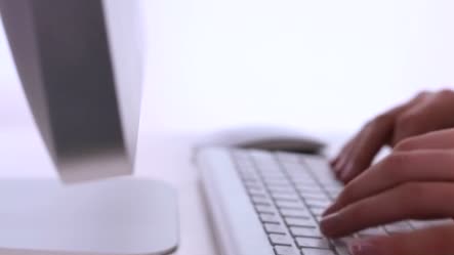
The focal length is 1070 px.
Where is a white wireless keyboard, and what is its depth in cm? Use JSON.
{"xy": [295, 244], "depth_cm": 48.9}
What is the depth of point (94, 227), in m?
0.531
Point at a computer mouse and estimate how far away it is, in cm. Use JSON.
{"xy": [264, 139], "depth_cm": 79.6}
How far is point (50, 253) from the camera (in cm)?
49.9
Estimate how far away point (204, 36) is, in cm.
111.4
